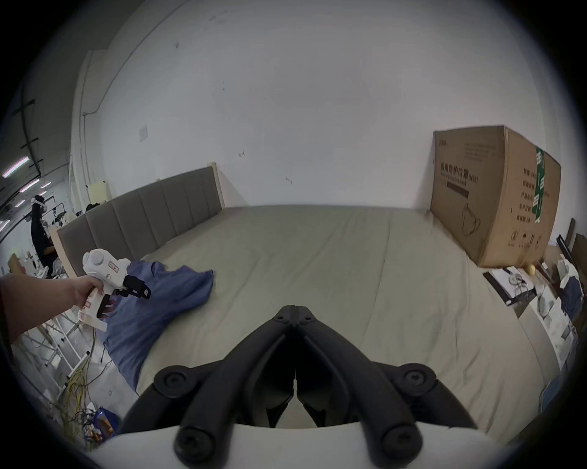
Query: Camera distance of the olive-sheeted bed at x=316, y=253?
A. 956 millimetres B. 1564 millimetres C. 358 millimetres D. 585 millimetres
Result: D. 585 millimetres
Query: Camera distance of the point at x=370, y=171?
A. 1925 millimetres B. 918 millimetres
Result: B. 918 millimetres
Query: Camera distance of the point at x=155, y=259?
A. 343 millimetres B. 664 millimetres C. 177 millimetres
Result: B. 664 millimetres
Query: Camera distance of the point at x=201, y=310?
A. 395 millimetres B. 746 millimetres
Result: A. 395 millimetres
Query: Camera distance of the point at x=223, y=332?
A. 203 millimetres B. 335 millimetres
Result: B. 335 millimetres
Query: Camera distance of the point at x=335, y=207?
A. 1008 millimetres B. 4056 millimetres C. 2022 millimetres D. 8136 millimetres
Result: A. 1008 millimetres
